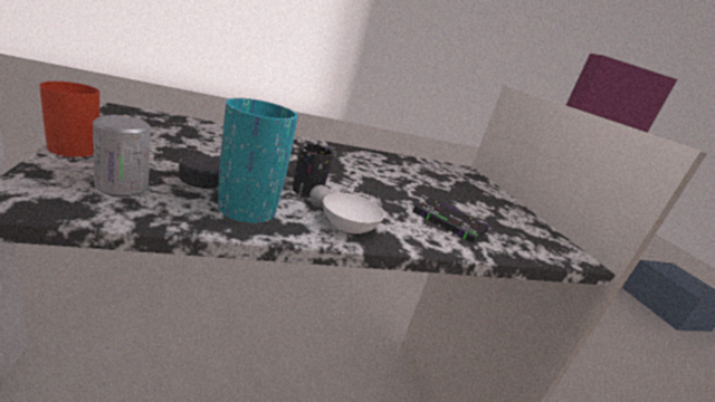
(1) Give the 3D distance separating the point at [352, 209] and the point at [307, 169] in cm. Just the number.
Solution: 11.6
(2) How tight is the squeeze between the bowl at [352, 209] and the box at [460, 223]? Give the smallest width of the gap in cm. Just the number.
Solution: 13.6
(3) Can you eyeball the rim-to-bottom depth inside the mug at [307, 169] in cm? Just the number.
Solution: 8.7
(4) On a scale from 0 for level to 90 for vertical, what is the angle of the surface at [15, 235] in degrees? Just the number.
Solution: 90
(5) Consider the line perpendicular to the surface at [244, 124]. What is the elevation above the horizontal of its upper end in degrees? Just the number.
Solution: 0
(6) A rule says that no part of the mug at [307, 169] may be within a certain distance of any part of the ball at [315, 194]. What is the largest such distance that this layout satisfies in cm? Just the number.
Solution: 1.2
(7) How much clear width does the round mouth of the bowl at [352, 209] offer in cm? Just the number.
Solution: 10.9
